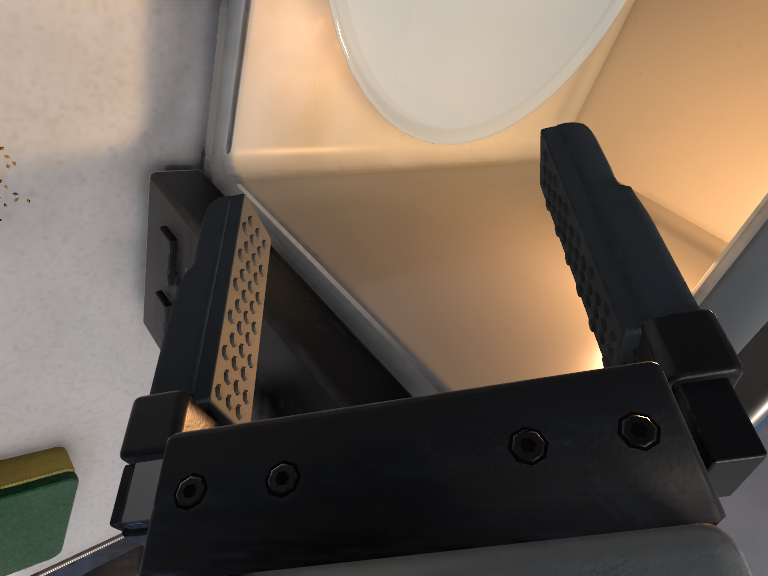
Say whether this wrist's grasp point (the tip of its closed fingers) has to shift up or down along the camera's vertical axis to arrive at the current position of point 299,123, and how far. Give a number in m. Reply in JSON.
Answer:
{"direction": "up", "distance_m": 0.069}

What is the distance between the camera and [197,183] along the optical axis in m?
0.291

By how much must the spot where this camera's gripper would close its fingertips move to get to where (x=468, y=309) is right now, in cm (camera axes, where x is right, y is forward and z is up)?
(3.7, 11.6, -3.4)

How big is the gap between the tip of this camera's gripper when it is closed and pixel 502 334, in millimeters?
127

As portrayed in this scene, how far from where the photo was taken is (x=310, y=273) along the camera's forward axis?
9.63 inches

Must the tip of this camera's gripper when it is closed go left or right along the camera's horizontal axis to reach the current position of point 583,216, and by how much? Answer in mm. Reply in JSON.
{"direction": "right", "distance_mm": 35}

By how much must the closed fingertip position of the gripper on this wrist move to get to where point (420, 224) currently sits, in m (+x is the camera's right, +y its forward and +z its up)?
(0.018, 0.173, 0.012)

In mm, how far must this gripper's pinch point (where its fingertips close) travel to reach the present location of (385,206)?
181

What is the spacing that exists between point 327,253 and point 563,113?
320 mm

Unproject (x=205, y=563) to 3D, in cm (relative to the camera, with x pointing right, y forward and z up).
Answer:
(-2.2, 6.4, -3.4)

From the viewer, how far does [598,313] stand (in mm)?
96

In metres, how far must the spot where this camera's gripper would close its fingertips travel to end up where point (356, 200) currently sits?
0.177

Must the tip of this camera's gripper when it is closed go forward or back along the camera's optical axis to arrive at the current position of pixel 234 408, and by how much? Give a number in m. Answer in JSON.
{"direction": "back", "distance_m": 0.027}

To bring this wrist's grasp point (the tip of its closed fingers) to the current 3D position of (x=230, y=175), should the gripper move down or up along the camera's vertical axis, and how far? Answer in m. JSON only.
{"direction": "up", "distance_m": 0.037}

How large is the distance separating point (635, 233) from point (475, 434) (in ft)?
0.164

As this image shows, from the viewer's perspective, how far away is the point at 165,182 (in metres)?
0.282

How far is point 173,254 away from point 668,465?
0.865 ft

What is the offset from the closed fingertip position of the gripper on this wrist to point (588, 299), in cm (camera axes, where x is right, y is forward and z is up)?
(3.6, -2.8, -2.6)

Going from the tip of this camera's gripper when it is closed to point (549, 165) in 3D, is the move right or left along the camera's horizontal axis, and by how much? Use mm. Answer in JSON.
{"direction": "right", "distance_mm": 33}

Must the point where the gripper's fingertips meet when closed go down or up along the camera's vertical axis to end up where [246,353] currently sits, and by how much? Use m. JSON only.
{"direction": "down", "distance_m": 0.038}
